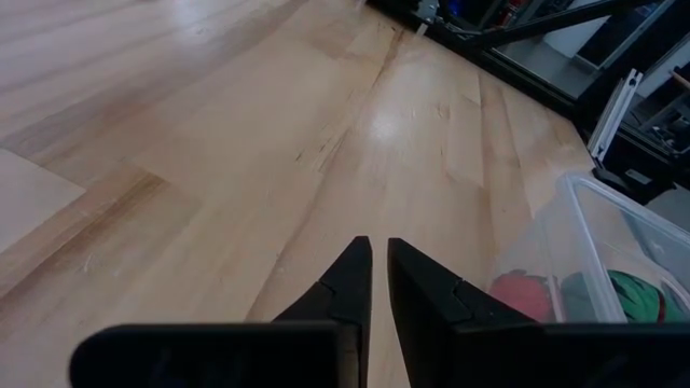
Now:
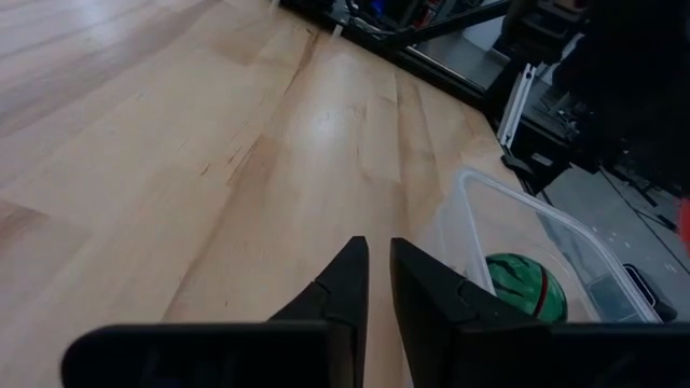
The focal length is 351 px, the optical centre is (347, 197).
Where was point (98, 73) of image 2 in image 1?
[209, 61]
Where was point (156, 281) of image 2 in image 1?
[256, 255]
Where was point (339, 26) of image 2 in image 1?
[424, 25]
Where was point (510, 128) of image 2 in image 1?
[604, 139]
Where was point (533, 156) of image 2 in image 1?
[627, 172]
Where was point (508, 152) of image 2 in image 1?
[600, 165]
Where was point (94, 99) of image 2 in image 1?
[206, 84]
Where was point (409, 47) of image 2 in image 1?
[493, 49]
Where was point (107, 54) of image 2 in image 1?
[216, 44]
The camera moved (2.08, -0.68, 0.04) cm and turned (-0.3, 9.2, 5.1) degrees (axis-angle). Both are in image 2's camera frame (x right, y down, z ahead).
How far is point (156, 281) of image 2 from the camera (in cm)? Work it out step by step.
Match in image 1: (256, 255)
Lens distortion: small
Corrected for the turn = (256, 255) rotated by (0.3, -9.2, -5.1) degrees = (199, 267)
Disparity in x = 199 - 156 = 43 px
Pixels from centre = 199 - 347 = -148 px
Depth = (focal length * move right - pixels from centre * move ahead) / disparity = (351 * 2.08 - (-148) * 0.04) / 43 = (730.08 - (-5.92)) / 43 = 736 / 43 = 17.1 cm
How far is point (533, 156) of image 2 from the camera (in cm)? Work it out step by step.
Match in image 1: (627, 172)
Lens distortion: small
Corrected for the turn = (627, 172) rotated by (0.3, -9.2, -5.1) degrees = (542, 153)
Disparity in x = 542 - 533 = 9 px, too small to triangulate
Estimated depth: about 69.2 cm
